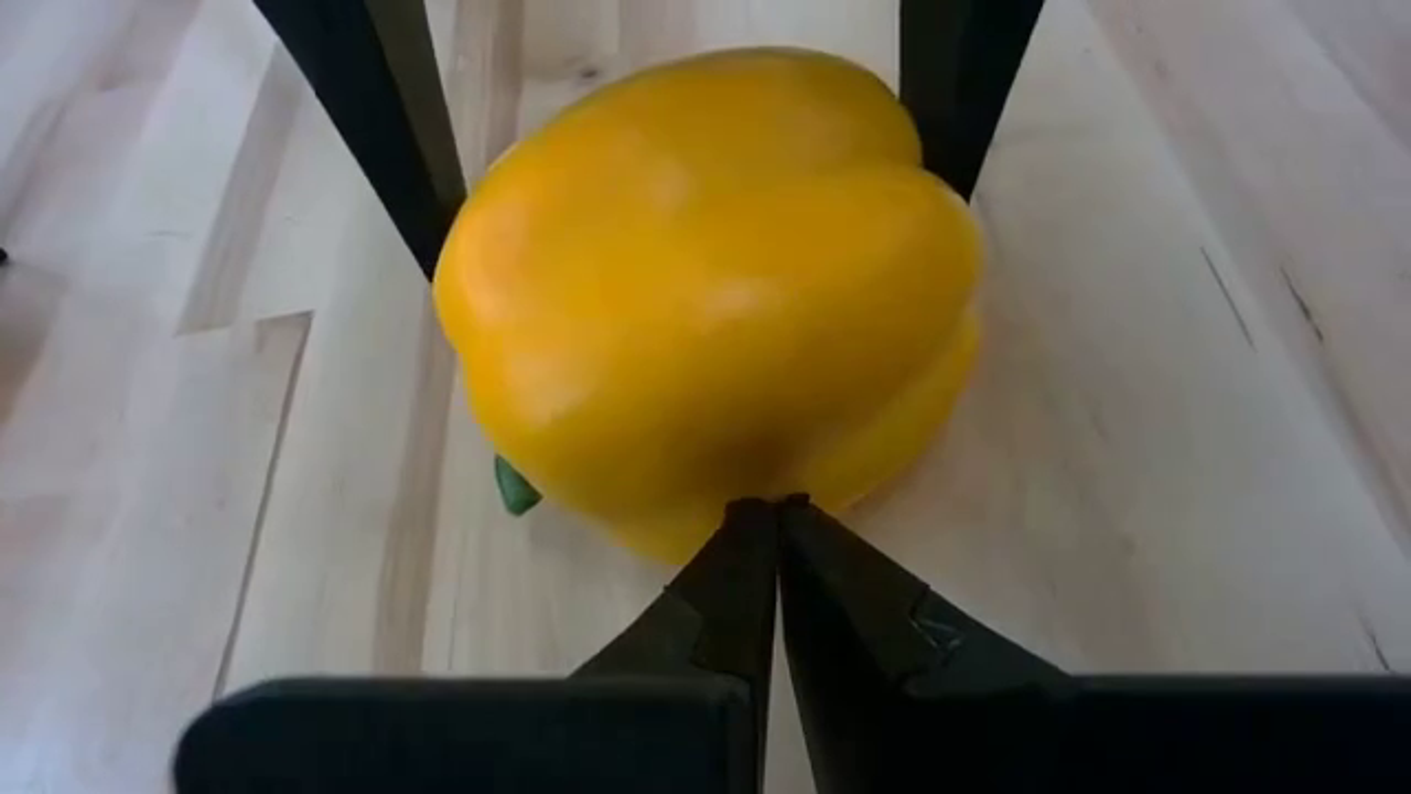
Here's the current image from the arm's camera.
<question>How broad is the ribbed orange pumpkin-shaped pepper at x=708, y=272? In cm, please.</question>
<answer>roughly 6.9 centimeters</answer>
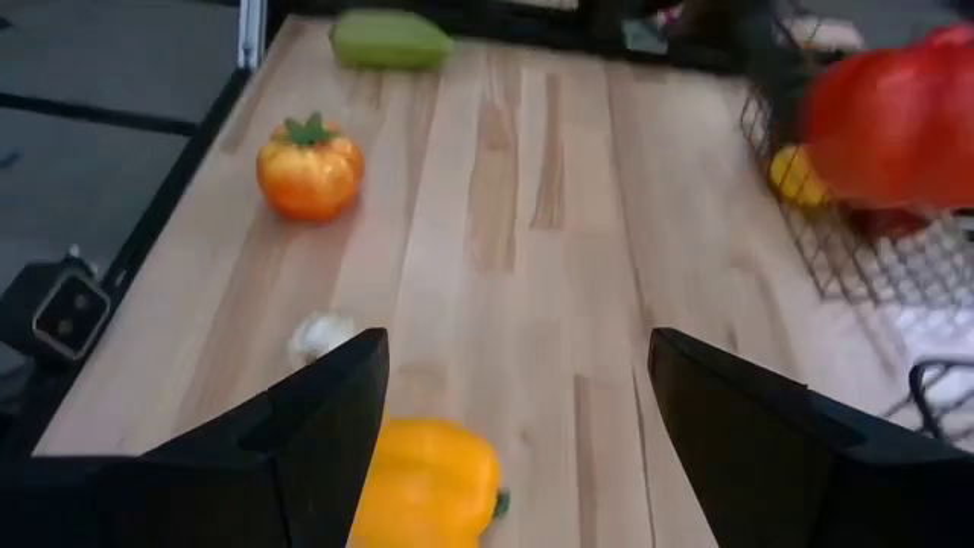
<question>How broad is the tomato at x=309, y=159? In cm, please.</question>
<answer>roughly 7.4 centimeters</answer>
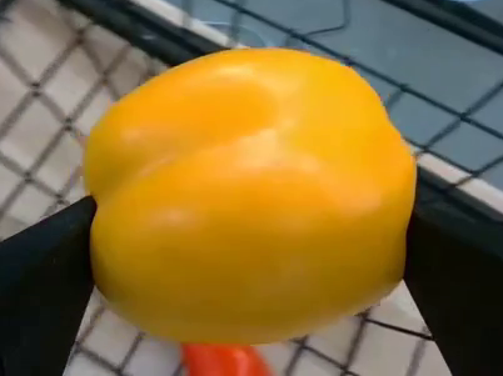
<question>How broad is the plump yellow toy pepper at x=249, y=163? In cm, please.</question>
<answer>roughly 7.3 centimeters</answer>
